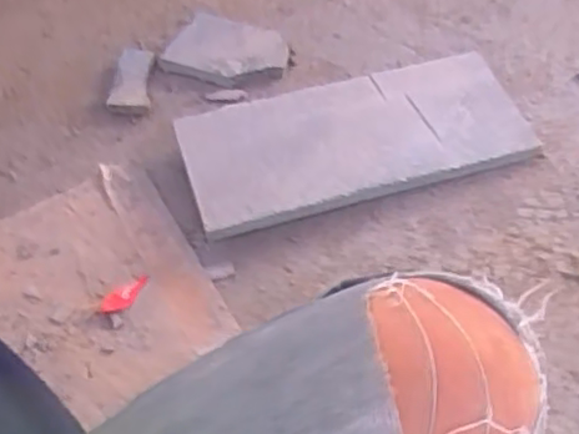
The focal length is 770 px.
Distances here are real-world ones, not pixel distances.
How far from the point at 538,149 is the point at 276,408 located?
78.6cm

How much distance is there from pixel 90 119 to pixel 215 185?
0.817ft

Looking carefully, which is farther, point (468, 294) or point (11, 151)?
point (11, 151)

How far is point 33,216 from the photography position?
1008mm

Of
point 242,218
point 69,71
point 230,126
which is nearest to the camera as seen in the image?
point 242,218

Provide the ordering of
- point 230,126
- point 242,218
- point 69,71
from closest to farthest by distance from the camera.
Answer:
1. point 242,218
2. point 230,126
3. point 69,71

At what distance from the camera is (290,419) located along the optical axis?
1.012 feet

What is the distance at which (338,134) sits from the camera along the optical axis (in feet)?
3.318

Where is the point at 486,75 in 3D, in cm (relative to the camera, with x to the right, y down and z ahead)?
(27.6, -19.9, 108.7)

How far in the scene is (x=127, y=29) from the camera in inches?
48.61

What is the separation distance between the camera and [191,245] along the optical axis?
0.948 meters

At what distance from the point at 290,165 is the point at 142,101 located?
0.255m

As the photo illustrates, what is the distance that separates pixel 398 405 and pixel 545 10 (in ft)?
3.416

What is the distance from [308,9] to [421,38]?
0.181 meters

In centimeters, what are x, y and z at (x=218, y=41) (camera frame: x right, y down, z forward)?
(-10.6, -26.3, 115.8)

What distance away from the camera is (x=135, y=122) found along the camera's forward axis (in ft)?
3.527

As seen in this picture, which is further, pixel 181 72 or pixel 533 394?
pixel 181 72

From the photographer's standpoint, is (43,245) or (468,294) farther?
(43,245)

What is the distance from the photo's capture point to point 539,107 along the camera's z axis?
107.0 cm

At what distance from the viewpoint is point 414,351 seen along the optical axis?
0.302 m

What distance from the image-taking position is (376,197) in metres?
0.962

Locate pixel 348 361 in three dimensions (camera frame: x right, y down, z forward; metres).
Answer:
(0.024, 0.058, 0.309)

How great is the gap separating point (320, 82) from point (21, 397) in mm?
903
